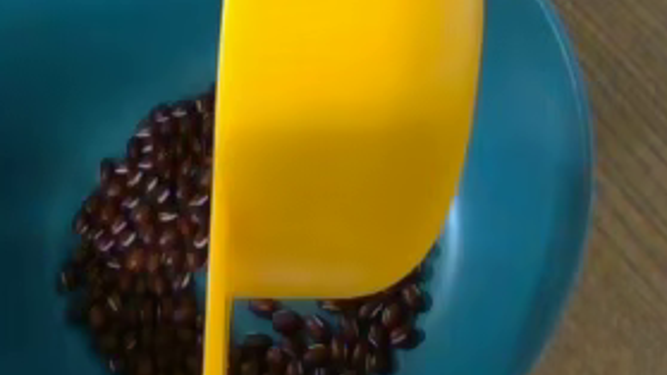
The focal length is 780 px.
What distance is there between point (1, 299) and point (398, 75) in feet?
0.52

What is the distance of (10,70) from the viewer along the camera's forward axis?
21.5 cm

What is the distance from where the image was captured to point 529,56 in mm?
185

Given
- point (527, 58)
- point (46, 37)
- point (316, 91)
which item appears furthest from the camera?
point (46, 37)

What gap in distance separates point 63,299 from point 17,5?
0.09 meters

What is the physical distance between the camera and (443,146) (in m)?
0.10

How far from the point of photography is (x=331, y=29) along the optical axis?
96mm

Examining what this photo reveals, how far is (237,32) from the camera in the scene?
0.309ft

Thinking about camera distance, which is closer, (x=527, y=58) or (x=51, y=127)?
(x=527, y=58)

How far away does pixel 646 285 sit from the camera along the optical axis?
258 millimetres

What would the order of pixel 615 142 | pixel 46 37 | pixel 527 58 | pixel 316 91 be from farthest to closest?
pixel 615 142 > pixel 46 37 > pixel 527 58 > pixel 316 91

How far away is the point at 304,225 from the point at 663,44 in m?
0.23

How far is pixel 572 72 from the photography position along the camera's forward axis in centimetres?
17.1

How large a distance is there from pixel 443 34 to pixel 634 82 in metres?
0.20

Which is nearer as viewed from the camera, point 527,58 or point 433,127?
point 433,127

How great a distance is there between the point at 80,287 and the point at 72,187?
3.3cm

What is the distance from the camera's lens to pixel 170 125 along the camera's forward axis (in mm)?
247

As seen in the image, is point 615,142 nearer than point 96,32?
No

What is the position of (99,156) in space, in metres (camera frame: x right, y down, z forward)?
(-0.077, -0.010, 0.247)

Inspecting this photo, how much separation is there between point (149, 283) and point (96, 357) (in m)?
0.03

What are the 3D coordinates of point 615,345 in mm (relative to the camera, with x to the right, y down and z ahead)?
(87, 50, 253)

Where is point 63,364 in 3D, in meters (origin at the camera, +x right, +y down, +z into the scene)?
(-0.079, 0.052, 0.216)

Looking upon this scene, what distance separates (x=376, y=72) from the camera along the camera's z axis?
96mm
